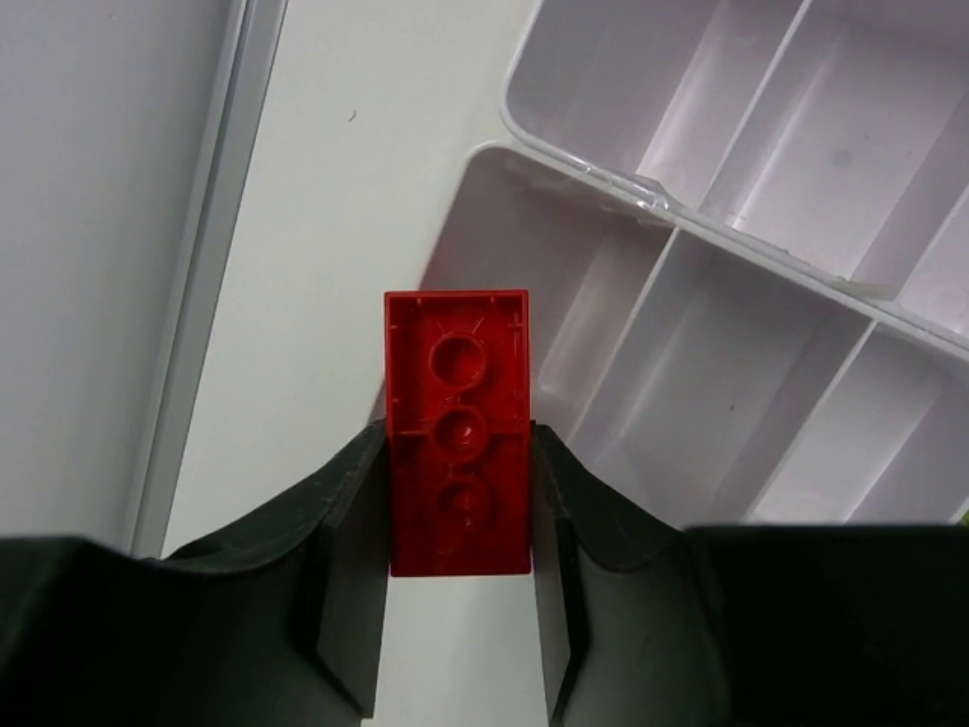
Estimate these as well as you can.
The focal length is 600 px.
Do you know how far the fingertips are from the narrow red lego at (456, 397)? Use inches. 0.8
